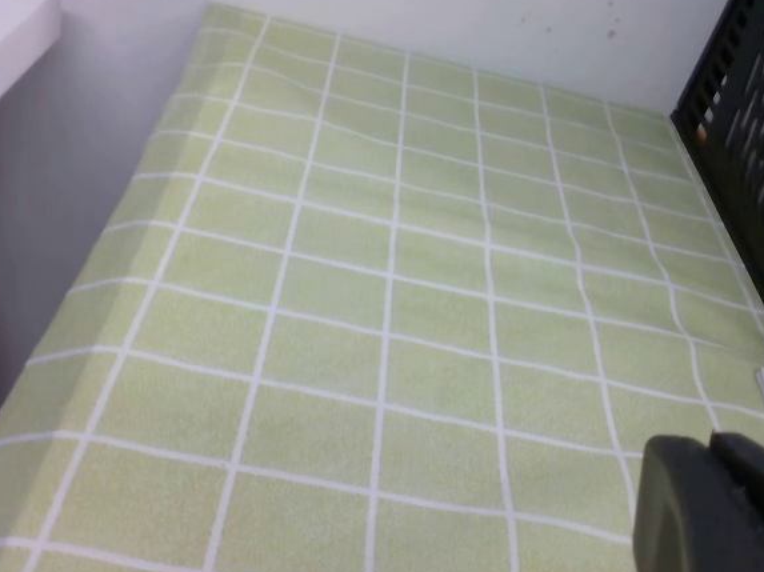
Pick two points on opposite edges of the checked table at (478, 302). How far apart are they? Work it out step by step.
Actual size ~ 35.0 cm
Opposite edges: (63, 300), (761, 305)
Size in pixels = sqrt((761 - 63)**2 + (305 - 300)**2) = 698 px
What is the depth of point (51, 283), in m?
0.70
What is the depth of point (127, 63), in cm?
57.6
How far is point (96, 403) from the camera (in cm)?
28.4
